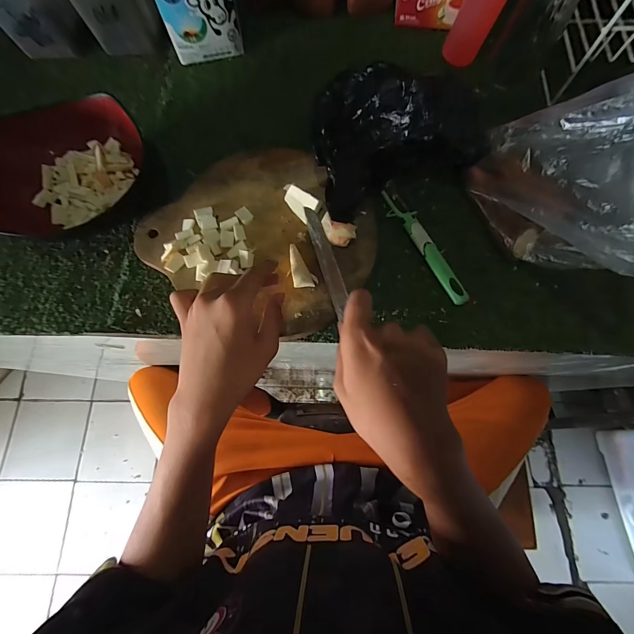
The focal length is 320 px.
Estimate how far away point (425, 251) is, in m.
0.366
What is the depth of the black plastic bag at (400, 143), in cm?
35.8
